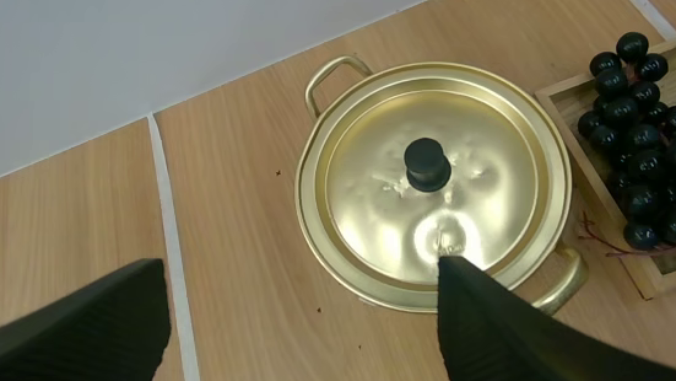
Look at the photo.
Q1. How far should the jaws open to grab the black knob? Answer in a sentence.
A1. To fit around the black knob, the fingers should spread 25 mm.

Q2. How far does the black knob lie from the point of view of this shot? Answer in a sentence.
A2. The depth of the black knob is 274 mm.

